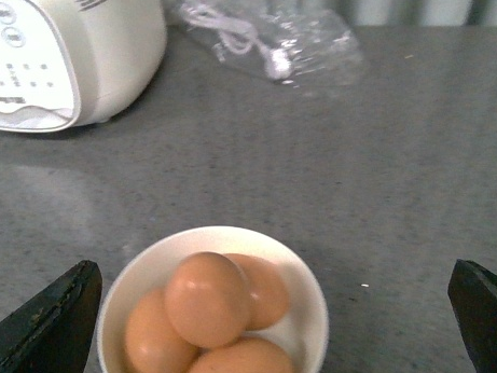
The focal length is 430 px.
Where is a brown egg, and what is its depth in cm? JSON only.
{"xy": [207, 294], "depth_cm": 19.5}
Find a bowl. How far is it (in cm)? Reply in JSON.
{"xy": [301, 332], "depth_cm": 23.4}
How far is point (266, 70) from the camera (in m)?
0.48
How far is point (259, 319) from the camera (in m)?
0.23
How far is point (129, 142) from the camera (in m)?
0.41
